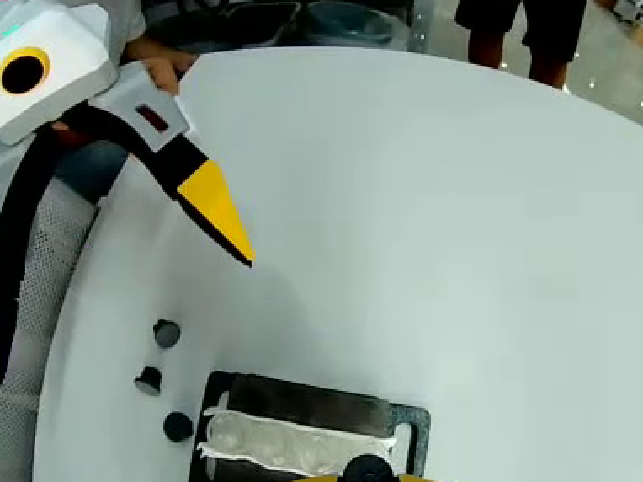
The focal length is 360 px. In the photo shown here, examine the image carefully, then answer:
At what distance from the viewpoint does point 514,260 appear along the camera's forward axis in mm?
235

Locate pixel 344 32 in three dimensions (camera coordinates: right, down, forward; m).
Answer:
(0.056, -0.774, 1.153)

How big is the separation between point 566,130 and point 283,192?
0.309 metres

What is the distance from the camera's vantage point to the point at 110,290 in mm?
244

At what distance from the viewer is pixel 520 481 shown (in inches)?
6.18

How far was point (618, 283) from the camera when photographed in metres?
0.219

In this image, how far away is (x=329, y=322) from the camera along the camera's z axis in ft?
0.724

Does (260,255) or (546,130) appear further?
(546,130)

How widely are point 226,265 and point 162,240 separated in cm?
6.4

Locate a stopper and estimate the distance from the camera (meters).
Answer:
(367, 474), 0.098 meters

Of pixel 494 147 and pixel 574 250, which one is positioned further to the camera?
pixel 494 147

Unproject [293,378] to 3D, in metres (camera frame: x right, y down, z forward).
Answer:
(-0.018, 0.082, 0.204)

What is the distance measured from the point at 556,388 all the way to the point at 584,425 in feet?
0.124

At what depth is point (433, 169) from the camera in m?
0.282

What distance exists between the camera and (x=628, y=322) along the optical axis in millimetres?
201

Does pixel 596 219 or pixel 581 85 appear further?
pixel 581 85

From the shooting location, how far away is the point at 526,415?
7.02 inches

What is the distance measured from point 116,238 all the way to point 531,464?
1.165 ft
